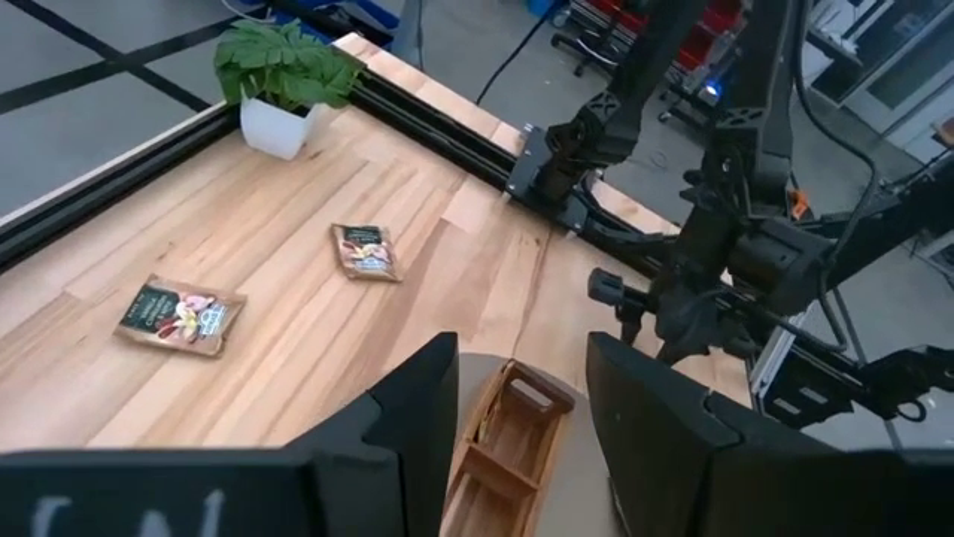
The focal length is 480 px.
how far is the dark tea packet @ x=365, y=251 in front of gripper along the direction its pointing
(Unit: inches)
15.1 in
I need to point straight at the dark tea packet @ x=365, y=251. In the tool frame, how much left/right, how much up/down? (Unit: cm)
left: 13.1 cm, then down: 9.5 cm
